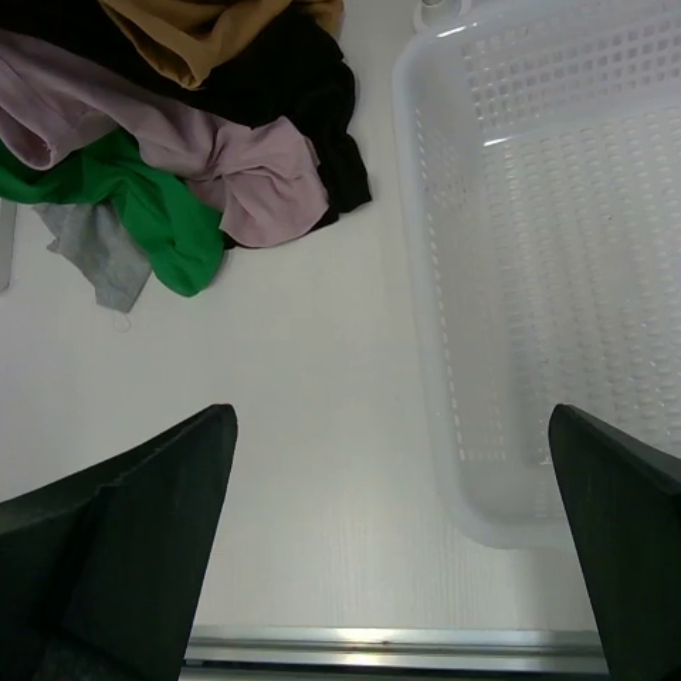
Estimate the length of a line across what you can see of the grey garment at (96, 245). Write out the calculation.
Actual span ≈ 5.7 cm
Opposite edges: (76, 264), (120, 224)
Apparent span = √((120 - 76)² + (264 - 224)²) = 59 px
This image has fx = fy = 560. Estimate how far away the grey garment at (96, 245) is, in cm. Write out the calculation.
Distance from the camera = focal length · actual span / apparent span = 560 · 5.7 / 59 = 54.1 cm
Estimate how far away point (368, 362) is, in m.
0.462
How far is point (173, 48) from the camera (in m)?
0.370
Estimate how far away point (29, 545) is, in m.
0.067
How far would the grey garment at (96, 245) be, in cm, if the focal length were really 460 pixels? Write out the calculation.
Distance from the camera = focal length · actual span / apparent span = 460 · 5.7 / 59 = 44.4 cm
